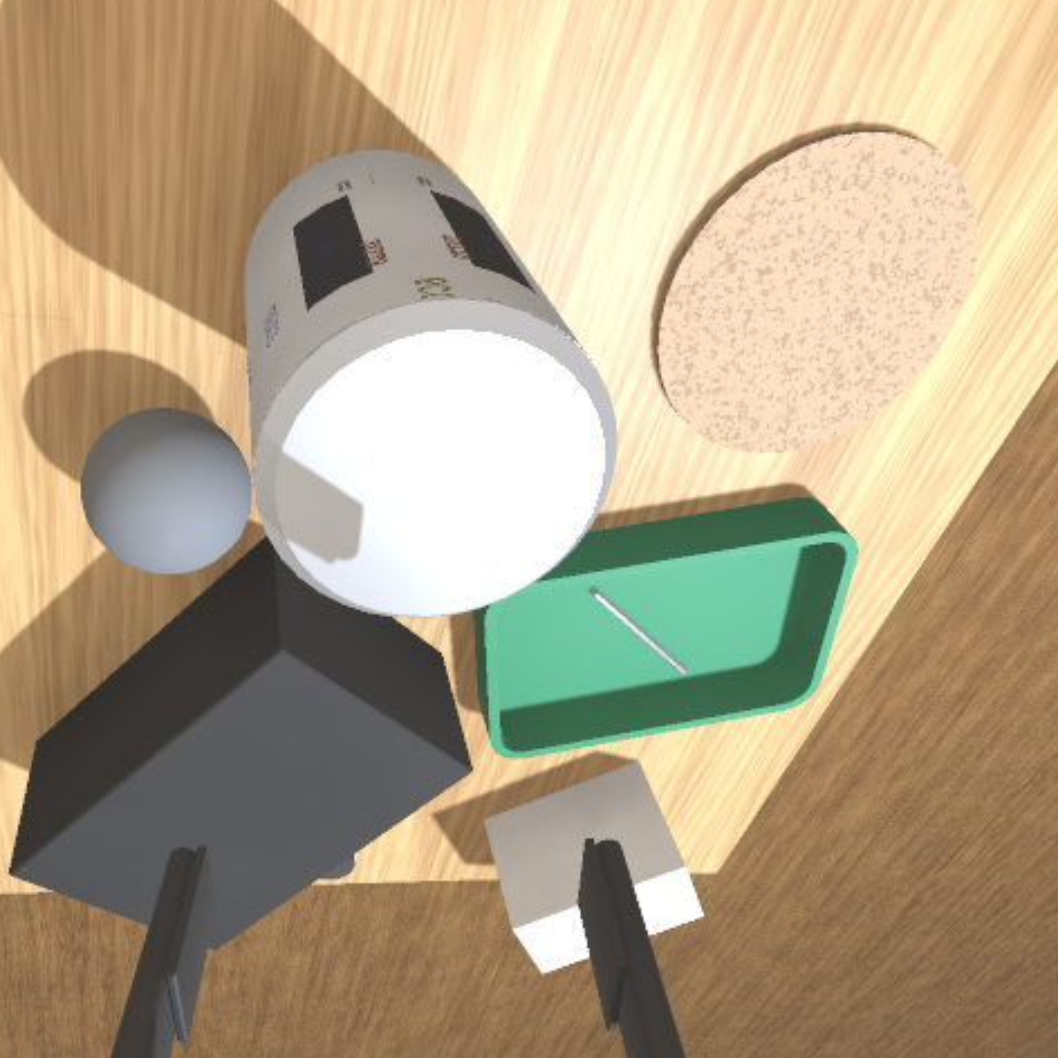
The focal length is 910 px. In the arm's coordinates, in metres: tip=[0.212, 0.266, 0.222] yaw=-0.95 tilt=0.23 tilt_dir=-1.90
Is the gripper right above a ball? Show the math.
Ball: pixel (166, 492)
Going straight down, the gripper lands at: (318, 398)
Error right in the picture: about -0.045 m
Error up in the picture: about -0.002 m
Picture right, in the arm's axes = (cos(yaw), sin(yaw)) = (cos(-0.95), sin(-0.95)) = (0.582, -0.813)
Picture up, in the arm's axes = (-sin(yaw), cos(yaw)) = (0.813, 0.582)
Move = error right * picture right + error up * picture up = -0.045 * (0.582, -0.813) + (-0.002) * (0.813, 0.582) = (-0.028, 0.035) m
Target = tip + move = (0.212, 0.266) + (-0.028, 0.035) = (0.184, 0.301) m
Length of the move = sqrt((-0.028)^2 + 0.035^2) = 0.045 m
Lined up (within 0.02 m)? 0.045 >= 0.02, so no
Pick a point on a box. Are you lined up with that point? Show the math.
Box: pixel (240, 752)
Going straight down, the gripper lands at: (318, 398)
Error right in the picture: about -0.035 m
Error up in the picture: about -0.090 m
Picture right, in the arm's axes = (cos(yaw), sin(yaw)) = (cos(-0.95), sin(-0.95)) = (0.582, -0.813)
Picture up, in the arm's axes = (-sin(yaw), cos(yaw)) = (0.813, 0.582)
Move = error right * picture right + error up * picture up = -0.035 * (0.582, -0.813) + (-0.090) * (0.813, 0.582) = (-0.094, -0.024) m
Target = tip + move = (0.212, 0.266) + (-0.094, -0.024) = (0.118, 0.242) m
Length of the move = sqrt((-0.094)^2 + (-0.024)^2) = 0.097 m
Lined up (within 0.02 m)? 0.097 >= 0.02, so no
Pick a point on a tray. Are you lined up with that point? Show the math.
Tray: pixel (693, 615)
Going straight down, the gripper lands at: (318, 398)
Error right in the picture: about 0.144 m
Error up in the picture: about -0.106 m
Picture right, in the arm's axes = (cos(yaw), sin(yaw)) = (cos(-0.95), sin(-0.95)) = (0.582, -0.813)
Picture up, in the arm's axes = (-sin(yaw), cos(yaw)) = (0.813, 0.582)
Move = error right * picture right + error up * picture up = 0.144 * (0.582, -0.813) + (-0.106) * (0.813, 0.582) = (-0.002, -0.179) m
Target = tip + move = (0.212, 0.266) + (-0.002, -0.179) = (0.210, 0.087) m
Length of the move = sqrt((-0.002)^2 + (-0.179)^2) = 0.179 m
Lined up (within 0.02 m)? 0.179 >= 0.02, so no
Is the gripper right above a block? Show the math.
Block: pixel (552, 861)
Going straight down, the gripper lands at: (318, 398)
Error right in the picture: about 0.089 m
Error up in the picture: about -0.218 m
Picture right, in the arm's axes = (cos(yaw), sin(yaw)) = (cos(-0.95), sin(-0.95)) = (0.582, -0.813)
Picture up, in the arm's axes = (-sin(yaw), cos(yaw)) = (0.813, 0.582)
Move = error right * picture right + error up * picture up = 0.089 * (0.582, -0.813) + (-0.218) * (0.813, 0.582) = (-0.125, -0.199) m
Target = tip + move = (0.212, 0.266) + (-0.125, -0.199) = (0.087, 0.067) m
Length of the move = sqrt((-0.125)^2 + (-0.199)^2) = 0.235 m
Lined up (within 0.02 m)? 0.235 >= 0.02, so no
